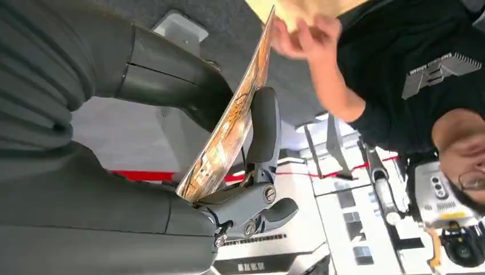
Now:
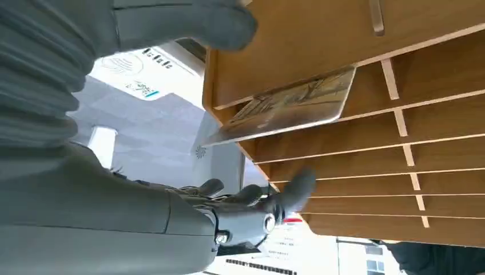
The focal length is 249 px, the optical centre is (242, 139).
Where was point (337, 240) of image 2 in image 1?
[315, 196]
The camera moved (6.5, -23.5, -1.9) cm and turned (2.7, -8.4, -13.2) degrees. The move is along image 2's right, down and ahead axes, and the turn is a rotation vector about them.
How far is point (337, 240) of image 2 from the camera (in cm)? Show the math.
Match in image 1: (315, 196)
Lens distortion: small
With the camera's turn undone = (315, 196) rotated by (-2.7, 8.4, 13.2) degrees = (340, 232)
Parallax in y = 232 - 240 = -8 px, too small to triangulate
Depth by eye ≈ 484.4 cm
